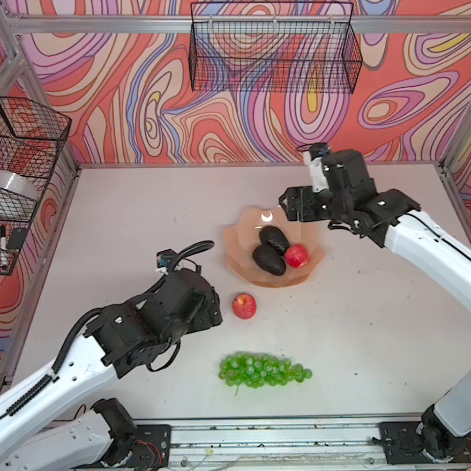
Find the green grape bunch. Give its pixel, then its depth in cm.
(242, 368), 79.6 cm
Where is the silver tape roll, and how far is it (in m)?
(23, 185), 0.748 m
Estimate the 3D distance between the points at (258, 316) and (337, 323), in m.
0.18
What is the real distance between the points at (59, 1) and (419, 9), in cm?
83.7
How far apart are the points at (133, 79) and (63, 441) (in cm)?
83.3
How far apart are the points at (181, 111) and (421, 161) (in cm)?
79.6
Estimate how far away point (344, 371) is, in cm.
84.1
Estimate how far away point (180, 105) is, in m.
1.11
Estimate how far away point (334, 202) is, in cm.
68.2
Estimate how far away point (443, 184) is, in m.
1.23
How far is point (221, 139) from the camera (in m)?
1.21
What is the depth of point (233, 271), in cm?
93.1
